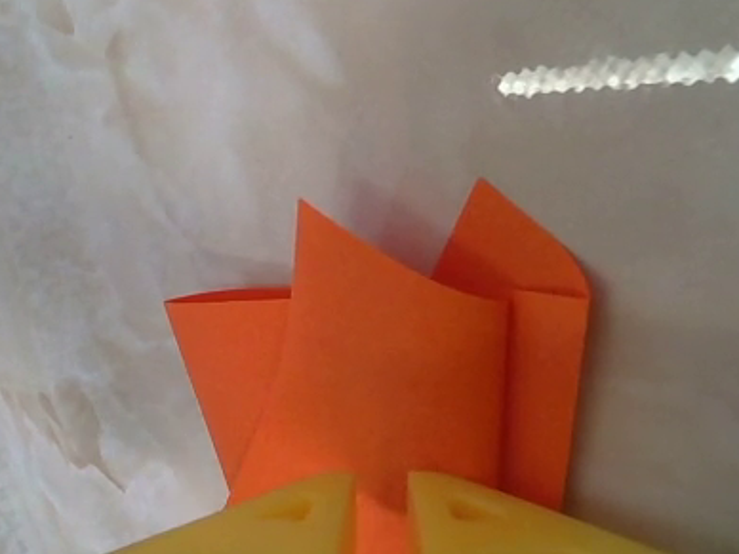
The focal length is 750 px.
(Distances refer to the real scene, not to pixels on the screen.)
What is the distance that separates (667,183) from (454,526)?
0.039m

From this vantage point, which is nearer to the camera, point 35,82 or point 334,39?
point 334,39

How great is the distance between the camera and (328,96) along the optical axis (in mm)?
92

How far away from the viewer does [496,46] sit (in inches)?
2.87

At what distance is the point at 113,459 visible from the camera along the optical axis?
0.606ft

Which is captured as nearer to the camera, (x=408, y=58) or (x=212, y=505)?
(x=408, y=58)

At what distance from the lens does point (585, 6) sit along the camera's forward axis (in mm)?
65

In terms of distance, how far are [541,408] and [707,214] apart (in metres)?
0.028

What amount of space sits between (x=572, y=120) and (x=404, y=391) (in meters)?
0.036

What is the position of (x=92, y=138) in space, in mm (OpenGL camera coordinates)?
(-53, 26, -141)

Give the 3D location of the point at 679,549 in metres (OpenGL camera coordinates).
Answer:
(0.031, -0.028, -0.077)

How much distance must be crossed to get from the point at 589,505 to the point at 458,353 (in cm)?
2.2

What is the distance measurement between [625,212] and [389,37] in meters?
0.033

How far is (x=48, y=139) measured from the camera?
155mm

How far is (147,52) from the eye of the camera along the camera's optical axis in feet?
0.385

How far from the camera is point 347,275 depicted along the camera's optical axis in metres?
0.087

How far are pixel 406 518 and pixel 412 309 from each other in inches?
1.05

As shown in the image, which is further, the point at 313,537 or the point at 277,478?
the point at 277,478

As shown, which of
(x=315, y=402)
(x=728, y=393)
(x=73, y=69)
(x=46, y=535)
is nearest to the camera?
(x=728, y=393)

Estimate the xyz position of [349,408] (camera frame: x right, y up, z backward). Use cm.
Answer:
(-0.2, -1.6, -9.3)

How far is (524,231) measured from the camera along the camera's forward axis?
0.077 m

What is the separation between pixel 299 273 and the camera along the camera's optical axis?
0.091 m

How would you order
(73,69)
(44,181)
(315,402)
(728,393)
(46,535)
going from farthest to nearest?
1. (46,535)
2. (44,181)
3. (73,69)
4. (315,402)
5. (728,393)
